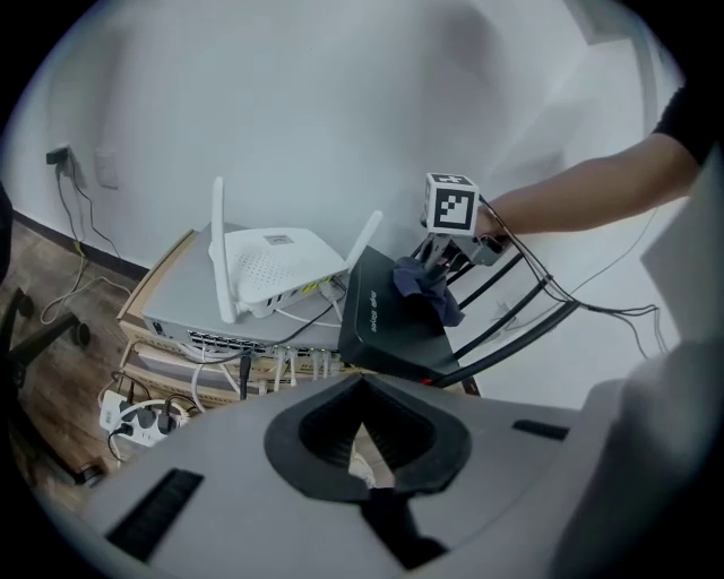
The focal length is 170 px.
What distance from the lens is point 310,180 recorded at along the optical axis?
28.4 centimetres

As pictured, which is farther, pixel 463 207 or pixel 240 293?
pixel 463 207

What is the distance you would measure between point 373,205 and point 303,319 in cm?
27.5

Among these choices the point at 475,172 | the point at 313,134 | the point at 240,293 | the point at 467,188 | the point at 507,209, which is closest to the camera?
the point at 240,293

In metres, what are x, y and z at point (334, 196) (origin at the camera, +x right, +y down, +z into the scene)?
(-0.055, -0.189, 0.314)

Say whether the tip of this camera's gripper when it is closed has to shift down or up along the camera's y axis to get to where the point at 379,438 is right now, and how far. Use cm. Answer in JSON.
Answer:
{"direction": "down", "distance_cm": 3.9}

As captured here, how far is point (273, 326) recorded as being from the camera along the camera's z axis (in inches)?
6.89

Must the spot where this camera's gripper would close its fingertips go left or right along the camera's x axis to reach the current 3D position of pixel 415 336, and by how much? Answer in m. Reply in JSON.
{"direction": "right", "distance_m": 0.067}

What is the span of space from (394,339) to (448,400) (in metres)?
0.14

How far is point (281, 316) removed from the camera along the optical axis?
188mm

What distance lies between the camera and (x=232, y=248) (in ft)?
0.55

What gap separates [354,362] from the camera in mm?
187

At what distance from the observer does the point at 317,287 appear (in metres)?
0.23

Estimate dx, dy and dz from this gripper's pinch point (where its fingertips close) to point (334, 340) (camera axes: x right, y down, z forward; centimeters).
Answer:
(-4.2, 1.1, 9.8)

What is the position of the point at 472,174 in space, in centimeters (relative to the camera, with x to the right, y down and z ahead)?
(24.7, -25.8, 29.8)

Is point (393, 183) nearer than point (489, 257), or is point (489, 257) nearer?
point (489, 257)

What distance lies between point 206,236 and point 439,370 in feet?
1.28

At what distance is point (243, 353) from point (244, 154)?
0.33m

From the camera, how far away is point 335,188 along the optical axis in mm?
303

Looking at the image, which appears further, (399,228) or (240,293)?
(399,228)

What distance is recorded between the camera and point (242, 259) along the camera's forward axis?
0.17 m

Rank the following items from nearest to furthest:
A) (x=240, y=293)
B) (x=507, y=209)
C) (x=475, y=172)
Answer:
(x=240, y=293) → (x=507, y=209) → (x=475, y=172)

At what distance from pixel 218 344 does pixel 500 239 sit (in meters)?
0.42

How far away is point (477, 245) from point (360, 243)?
182mm

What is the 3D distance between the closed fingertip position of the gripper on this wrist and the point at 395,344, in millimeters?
90

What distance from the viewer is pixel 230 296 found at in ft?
0.42

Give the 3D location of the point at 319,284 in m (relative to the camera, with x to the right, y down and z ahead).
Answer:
(-0.057, -0.008, 0.229)
